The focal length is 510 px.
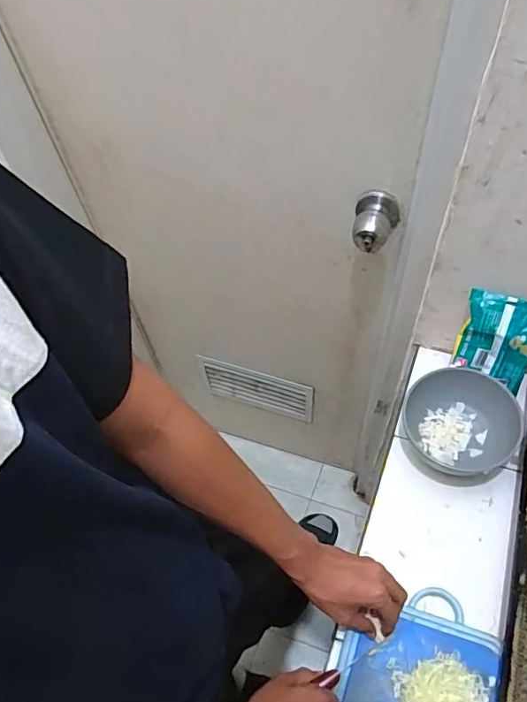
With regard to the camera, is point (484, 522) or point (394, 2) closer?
point (394, 2)

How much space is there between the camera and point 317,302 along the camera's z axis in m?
1.000

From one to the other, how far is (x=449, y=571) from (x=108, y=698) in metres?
0.475

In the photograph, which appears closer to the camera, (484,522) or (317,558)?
(317,558)

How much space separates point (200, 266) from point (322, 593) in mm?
693

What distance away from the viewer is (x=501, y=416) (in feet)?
2.326

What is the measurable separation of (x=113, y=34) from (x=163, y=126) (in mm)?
126

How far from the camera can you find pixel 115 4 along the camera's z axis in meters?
0.778

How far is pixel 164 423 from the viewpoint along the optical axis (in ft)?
1.322

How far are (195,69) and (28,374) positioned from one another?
0.679m

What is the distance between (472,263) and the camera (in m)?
0.680

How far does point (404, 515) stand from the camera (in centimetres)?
67.9

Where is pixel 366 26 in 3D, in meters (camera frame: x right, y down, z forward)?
(0.119, -0.354, 0.631)

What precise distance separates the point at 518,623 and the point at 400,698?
16.0cm

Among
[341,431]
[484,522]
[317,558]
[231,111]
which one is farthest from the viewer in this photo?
[341,431]

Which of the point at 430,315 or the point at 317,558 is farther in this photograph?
the point at 430,315

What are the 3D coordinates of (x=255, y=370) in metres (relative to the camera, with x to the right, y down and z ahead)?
(-0.014, 0.058, 1.266)

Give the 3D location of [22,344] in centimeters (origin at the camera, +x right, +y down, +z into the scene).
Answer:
(-12.0, 0.0, 26.9)

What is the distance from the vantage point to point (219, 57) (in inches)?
31.18

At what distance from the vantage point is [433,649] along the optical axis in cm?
54.9

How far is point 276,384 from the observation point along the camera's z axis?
4.220 feet

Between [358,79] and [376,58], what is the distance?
0.040 m

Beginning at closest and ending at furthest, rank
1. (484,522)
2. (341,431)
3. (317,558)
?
(317,558) → (484,522) → (341,431)
